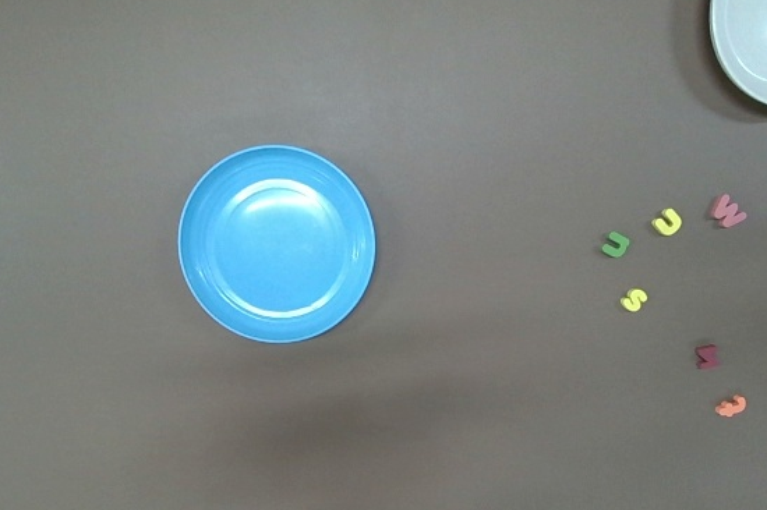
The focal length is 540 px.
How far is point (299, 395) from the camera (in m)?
0.600
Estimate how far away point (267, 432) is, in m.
0.609
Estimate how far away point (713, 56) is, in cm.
53.6
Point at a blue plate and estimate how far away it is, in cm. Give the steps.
Position in the image: (278, 234)
Edges: (276, 145), (276, 342)
Size in pixels = 342 − 145 = 197 px
Physical size ≈ 19.8 cm
Distance = focal length × physical size ÷ size in pixels = 540 × 19.8 ÷ 197 = 54.3 cm
